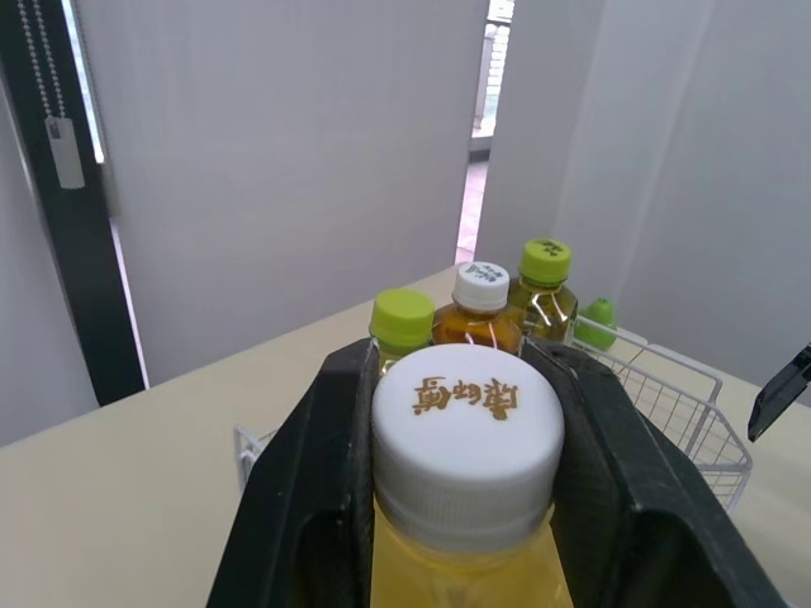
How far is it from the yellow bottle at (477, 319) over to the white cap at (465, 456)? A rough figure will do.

22 cm

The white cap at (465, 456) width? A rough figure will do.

3 cm

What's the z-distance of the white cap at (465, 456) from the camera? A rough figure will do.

7 cm

